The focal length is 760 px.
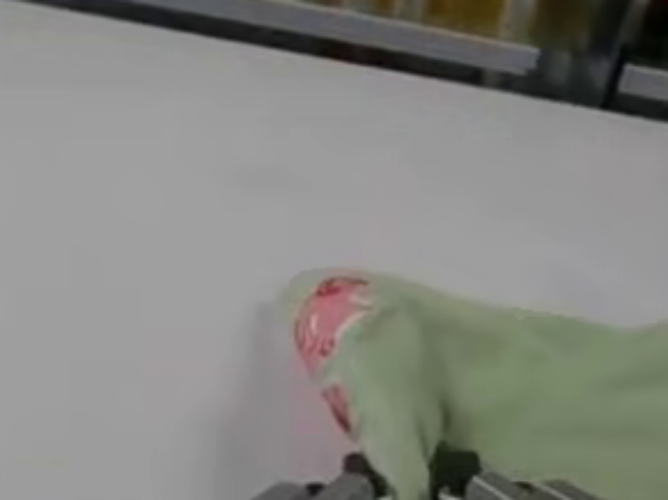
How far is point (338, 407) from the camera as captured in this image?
242 mm

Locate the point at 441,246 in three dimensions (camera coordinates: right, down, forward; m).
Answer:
(0.051, -0.001, 0.353)

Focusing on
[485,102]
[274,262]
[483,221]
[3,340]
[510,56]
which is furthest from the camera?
[510,56]

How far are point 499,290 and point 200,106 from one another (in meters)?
0.21

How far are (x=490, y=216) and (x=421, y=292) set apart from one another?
11.2 centimetres

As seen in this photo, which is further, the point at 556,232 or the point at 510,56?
the point at 510,56

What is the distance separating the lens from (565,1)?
0.98 metres

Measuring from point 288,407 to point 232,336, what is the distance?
0.04 m

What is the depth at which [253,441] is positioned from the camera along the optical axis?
230mm

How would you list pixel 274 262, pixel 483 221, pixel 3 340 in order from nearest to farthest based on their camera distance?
pixel 3 340
pixel 274 262
pixel 483 221

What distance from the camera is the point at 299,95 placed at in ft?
1.62

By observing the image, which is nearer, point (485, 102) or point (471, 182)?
point (471, 182)

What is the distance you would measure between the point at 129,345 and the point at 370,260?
116 millimetres

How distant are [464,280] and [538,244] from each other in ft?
0.21

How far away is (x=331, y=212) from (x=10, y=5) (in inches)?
12.60

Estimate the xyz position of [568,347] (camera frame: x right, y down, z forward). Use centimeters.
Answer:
(8.9, 3.7, 28.3)

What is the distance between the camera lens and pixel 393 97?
52.3 centimetres

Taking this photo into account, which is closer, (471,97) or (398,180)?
(398,180)

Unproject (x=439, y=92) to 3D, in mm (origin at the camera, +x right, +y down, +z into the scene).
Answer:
(76, -112, 546)

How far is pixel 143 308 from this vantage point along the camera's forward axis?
27.5 centimetres

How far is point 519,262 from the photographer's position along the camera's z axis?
354mm

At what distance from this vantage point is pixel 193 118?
1.413ft

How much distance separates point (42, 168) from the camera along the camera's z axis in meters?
0.35
